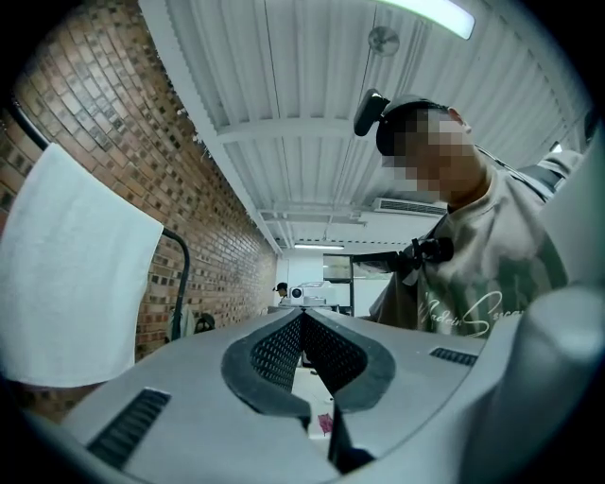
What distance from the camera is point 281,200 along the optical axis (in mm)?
2497

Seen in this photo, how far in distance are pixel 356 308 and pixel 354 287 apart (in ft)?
2.068

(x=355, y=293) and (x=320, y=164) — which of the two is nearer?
(x=320, y=164)

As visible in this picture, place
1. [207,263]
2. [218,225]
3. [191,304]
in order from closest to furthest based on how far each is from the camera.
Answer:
1. [191,304]
2. [207,263]
3. [218,225]

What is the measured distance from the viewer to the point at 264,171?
186.2 centimetres

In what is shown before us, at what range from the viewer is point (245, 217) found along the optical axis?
196.1 cm

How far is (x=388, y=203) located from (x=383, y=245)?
2879 millimetres

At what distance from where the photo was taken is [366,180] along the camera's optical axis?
6.226ft

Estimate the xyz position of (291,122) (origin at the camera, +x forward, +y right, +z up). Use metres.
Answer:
(1.146, -0.098, 1.128)

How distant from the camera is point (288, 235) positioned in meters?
3.424

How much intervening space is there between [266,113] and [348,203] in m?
1.894

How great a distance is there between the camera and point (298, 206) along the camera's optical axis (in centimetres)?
252.1

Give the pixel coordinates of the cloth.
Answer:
(71, 275)

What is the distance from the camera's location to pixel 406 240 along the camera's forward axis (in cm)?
396.5

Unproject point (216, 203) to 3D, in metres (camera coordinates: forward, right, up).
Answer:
(1.269, -0.835, 0.356)

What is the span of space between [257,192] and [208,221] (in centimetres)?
128.9

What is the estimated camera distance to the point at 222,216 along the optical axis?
4.544ft

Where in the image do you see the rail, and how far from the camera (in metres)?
(185, 268), 0.495 metres

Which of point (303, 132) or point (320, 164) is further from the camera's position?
point (320, 164)
